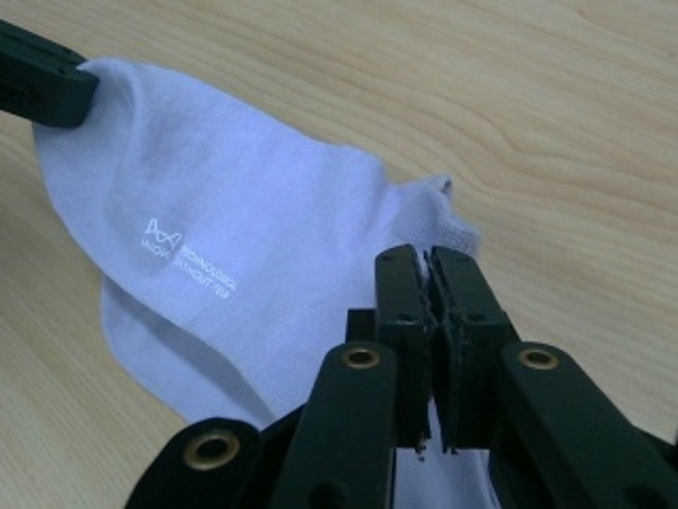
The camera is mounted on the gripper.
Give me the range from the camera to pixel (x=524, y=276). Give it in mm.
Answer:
177mm
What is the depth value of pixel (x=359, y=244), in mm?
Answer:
131mm
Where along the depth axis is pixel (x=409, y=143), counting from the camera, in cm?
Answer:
22cm
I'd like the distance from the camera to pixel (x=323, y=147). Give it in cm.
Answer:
16cm
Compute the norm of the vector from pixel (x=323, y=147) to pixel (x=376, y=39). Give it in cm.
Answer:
14cm
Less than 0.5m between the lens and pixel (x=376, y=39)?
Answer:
Yes
